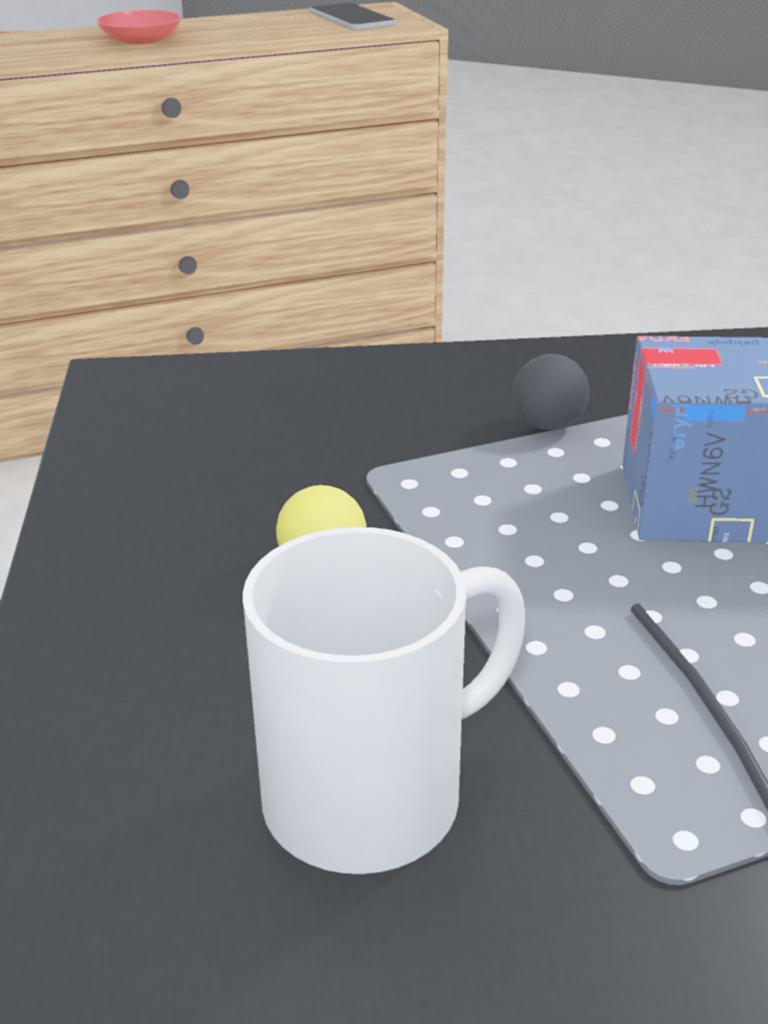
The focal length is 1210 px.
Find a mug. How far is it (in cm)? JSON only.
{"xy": [366, 716], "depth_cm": 39.0}
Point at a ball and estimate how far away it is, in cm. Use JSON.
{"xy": [551, 392], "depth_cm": 66.4}
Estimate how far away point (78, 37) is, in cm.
173.9
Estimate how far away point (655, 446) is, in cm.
56.9
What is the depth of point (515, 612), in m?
0.454
